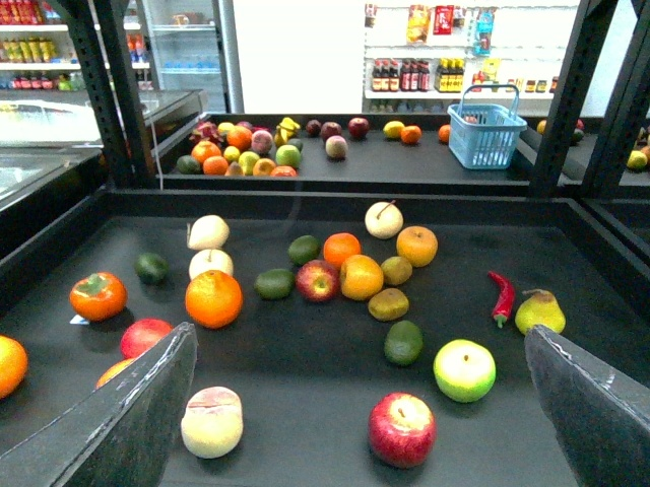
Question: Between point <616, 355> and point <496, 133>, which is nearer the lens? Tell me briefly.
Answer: point <616, 355>

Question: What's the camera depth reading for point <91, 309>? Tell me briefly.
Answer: Somewhere near 69.1 centimeters.

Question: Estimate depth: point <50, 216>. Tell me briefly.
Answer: Its depth is about 96.7 centimeters.

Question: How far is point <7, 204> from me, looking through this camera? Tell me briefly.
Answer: Approximately 85.4 centimeters.

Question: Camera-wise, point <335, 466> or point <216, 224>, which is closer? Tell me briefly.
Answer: Point <335, 466> is in front.

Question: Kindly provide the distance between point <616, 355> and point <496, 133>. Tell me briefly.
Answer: My estimate is 98.0 centimeters.

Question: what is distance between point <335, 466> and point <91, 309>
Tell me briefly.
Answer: That's roughly 48.5 centimeters.

